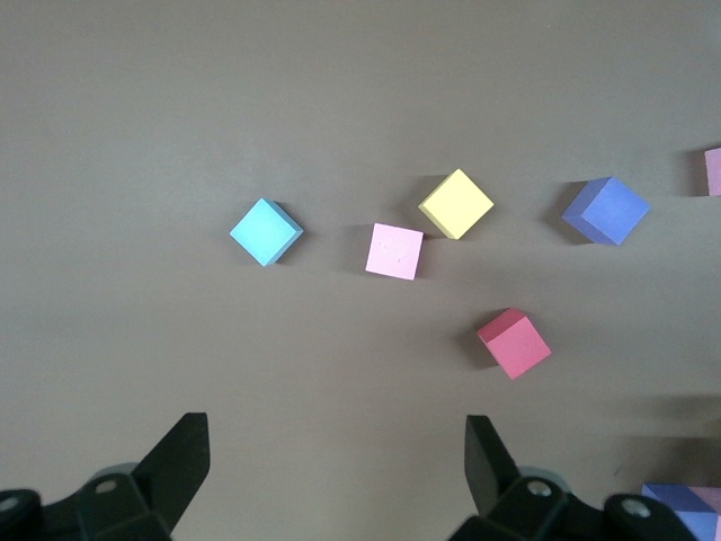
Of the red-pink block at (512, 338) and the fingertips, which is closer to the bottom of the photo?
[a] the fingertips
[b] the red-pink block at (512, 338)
[a]
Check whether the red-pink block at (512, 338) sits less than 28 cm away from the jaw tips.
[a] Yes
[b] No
[b]
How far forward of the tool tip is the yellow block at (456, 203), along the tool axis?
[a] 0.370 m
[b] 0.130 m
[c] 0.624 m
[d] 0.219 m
[a]
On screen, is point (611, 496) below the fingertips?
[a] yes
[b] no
[a]
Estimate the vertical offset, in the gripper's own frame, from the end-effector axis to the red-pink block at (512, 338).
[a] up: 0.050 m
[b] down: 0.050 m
[b]
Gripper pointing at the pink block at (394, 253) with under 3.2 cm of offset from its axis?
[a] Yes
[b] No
[b]
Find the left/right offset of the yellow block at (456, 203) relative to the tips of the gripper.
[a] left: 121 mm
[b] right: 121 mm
[b]
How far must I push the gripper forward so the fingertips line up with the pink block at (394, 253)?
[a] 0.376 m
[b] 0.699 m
[a]
